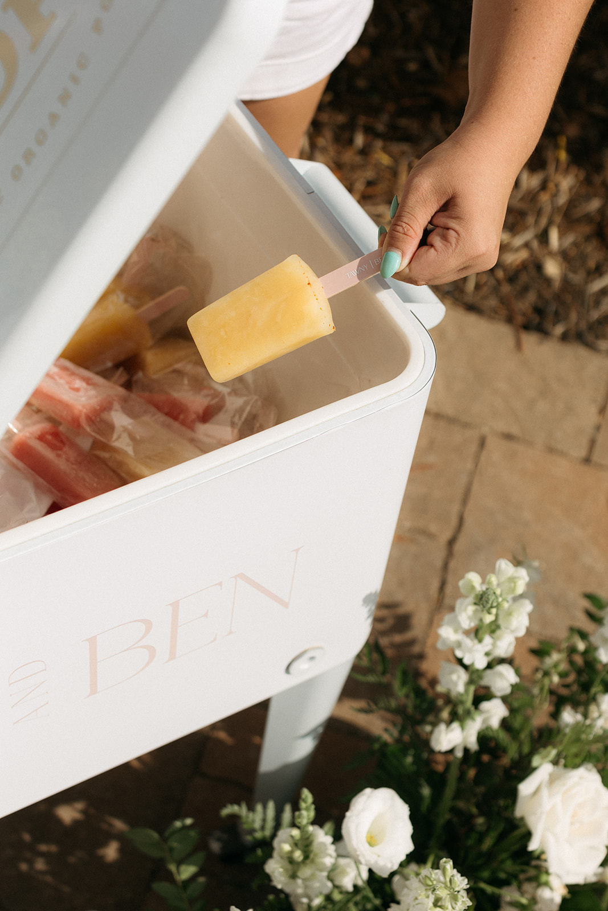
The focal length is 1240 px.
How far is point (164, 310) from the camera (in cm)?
101.8
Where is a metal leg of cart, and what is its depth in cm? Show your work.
Location: (296, 733)
Opposite edges: (262, 801), (350, 660)
Size in pixels = sqrt((350 - 262)^2 + (801 - 660)^2) = 166 px
Real size: about 15.5 cm
Depth = focal length * real size / size in pixels = 1240 * 15.5 / 166 = 115.8 cm
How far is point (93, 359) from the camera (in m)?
0.998
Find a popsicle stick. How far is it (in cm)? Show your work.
Location: (352, 273)
Opposite edges: (323, 289), (381, 257)
Size in pixels = sqrt((381 - 323)^2 + (289 - 257)^2) = 66 px
Real size: about 4.5 cm
Depth = focal length * real size / size in pixels = 1240 * 4.5 / 66 = 84.5 cm
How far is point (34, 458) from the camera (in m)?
0.886
